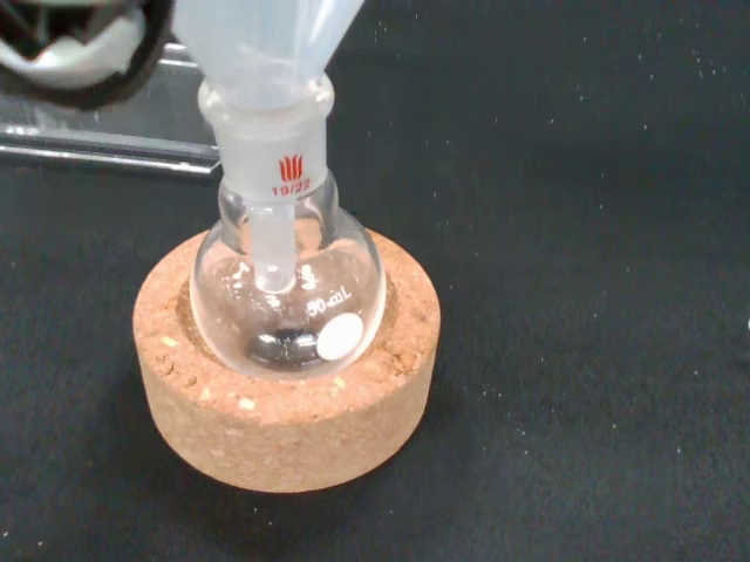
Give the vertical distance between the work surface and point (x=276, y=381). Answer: 1.2 inches.
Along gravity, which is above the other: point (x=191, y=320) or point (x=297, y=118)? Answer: Point (x=297, y=118).
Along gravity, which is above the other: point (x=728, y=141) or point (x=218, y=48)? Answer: Point (x=218, y=48).
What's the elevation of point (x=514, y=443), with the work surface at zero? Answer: 0.0 inches.
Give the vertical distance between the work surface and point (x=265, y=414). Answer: 1.1 inches.
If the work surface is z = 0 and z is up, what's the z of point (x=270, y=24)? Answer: 4.2 inches.
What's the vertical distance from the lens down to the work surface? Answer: 6.1 inches.
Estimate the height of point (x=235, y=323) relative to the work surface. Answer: 1.5 inches.
